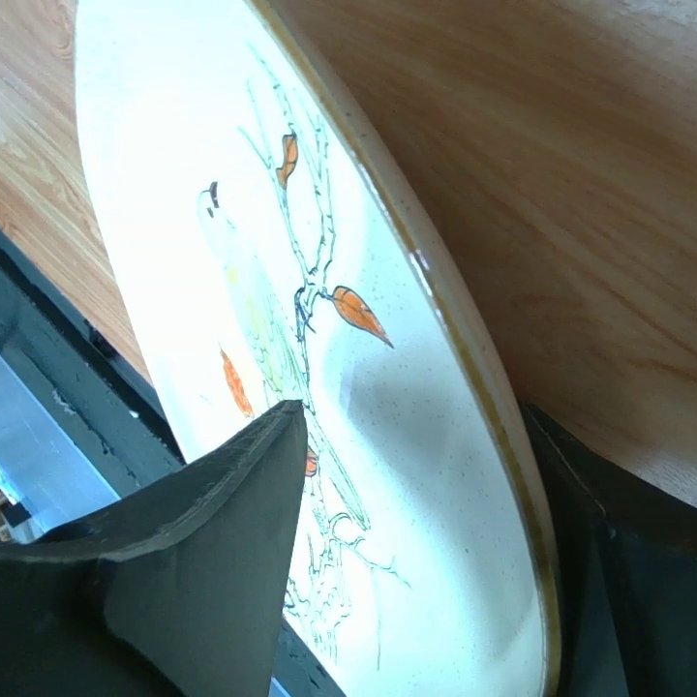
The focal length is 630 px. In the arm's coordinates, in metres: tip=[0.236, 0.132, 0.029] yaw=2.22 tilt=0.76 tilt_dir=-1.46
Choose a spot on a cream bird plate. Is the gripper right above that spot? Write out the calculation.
Cream bird plate: at (274, 290)
Where the gripper would land: (401, 417)
Offset right in the image ≈ -0.043 m
Offset up in the image ≈ 0.020 m
Image right, in the arm's axes = (cos(yaw), sin(yaw)) = (cos(2.22), sin(2.22)) = (-0.605, 0.797)
Image up, in the arm's axes = (-sin(yaw), cos(yaw)) = (-0.797, -0.605)
Move = offset right × image right + offset up × image up = -0.043 × (-0.605, 0.797) + 0.020 × (-0.797, -0.605) = (0.010, -0.046) m
New position = tip + move = (0.236, 0.132) + (0.010, -0.046) = (0.246, 0.086) m
Length of the move = √(0.010² + (-0.046)²) = 0.047 m
Lined up (within 0.02 m)? 0.047 ≥ 0.02, so no
